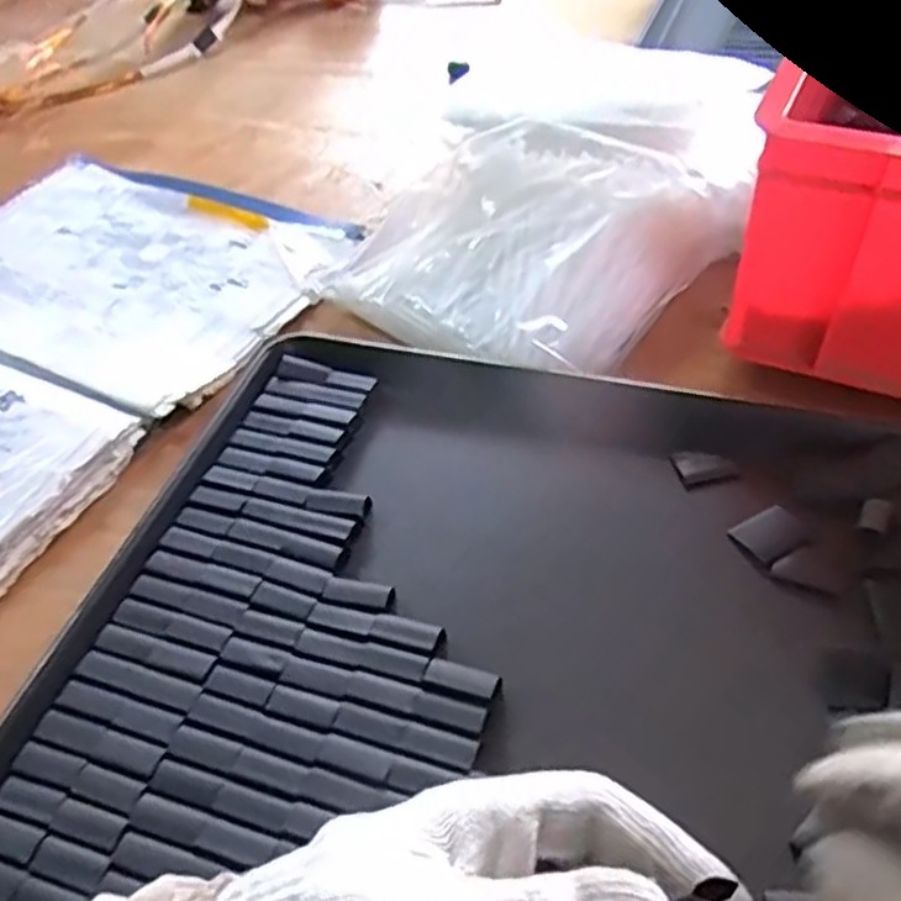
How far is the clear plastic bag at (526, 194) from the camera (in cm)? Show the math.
Endpoints: (325, 292), (770, 74)
True size ≈ 33.4 cm
Apparent size = √((770 − 325)² + (292 − 74)²) = 496 px
Focal length ≈ 860 px
Depth = focal length × true size / apparent size = 860 × 33.4 / 496 = 57.9 cm
